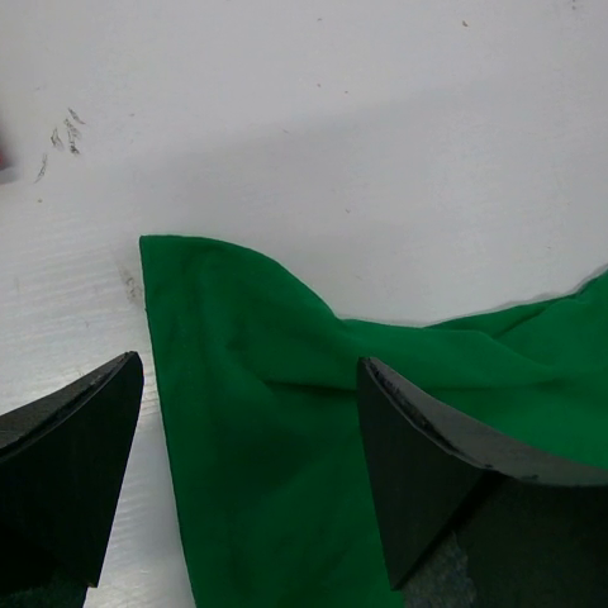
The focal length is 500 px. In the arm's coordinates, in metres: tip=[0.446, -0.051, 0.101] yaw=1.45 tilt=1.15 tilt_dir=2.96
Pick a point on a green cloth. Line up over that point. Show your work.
Green cloth: at (570, 374)
Spot straight below the gripper: (232, 391)
Gap right in the picture: about 0.173 m
Gap up in the picture: about 0.013 m
Picture right, in the arm's axes = (cos(yaw), sin(yaw)) = (cos(1.45), sin(1.45)) = (0.121, 0.993)
Picture up, in the arm's axes = (-sin(yaw), cos(yaw)) = (-0.993, 0.121)
Move = gap right * picture right + gap up * picture up = 0.173 * (0.121, 0.993) + 0.013 * (-0.993, 0.121) = (0.008, 0.173) m
Target = tip + move = (0.446, -0.051) + (0.008, 0.173) = (0.454, 0.122) m
Distance to move = sqrt(0.008^2 + 0.173^2) = 0.173 m
Lined up before the move (within 0.02 m)? 0.173 >= 0.02, so no
